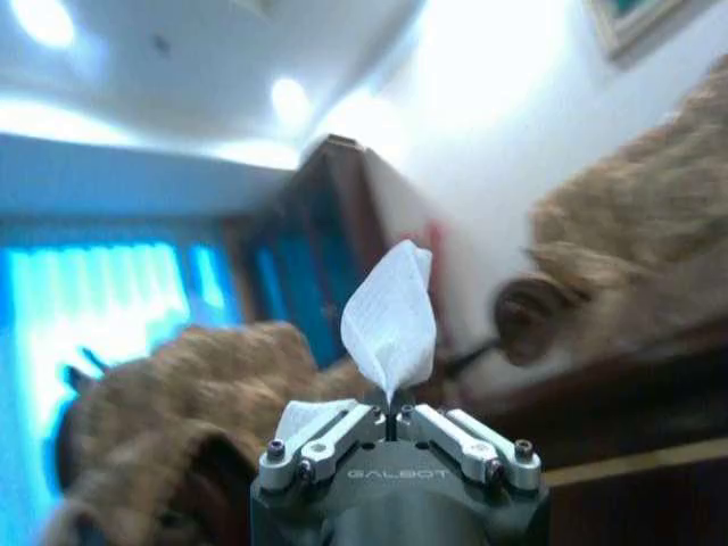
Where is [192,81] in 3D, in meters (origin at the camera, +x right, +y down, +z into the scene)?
(-1.288, -1.095, 2.667)

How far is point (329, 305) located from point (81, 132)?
193.2 centimetres

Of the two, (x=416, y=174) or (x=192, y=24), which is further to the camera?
(x=416, y=174)

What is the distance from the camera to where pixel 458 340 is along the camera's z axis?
109.84 inches

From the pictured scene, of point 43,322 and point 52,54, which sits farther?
point 43,322

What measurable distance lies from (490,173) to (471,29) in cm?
79.2

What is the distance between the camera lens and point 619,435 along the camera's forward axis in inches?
17.53

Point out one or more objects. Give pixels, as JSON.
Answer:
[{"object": "white paper scrap", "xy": [389, 320]}]

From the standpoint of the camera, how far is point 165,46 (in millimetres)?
2359

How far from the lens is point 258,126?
3.384 m

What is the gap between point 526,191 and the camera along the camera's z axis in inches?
95.99

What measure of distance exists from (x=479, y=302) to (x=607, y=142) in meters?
1.087

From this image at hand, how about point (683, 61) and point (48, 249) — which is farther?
point (48, 249)

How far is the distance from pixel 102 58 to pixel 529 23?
2.695m

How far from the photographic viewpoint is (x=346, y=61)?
10.410 ft

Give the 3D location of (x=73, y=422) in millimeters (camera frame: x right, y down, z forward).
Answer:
(-1038, 375, 1275)

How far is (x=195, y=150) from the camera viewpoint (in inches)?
115.06

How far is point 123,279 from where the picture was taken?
10.395 ft
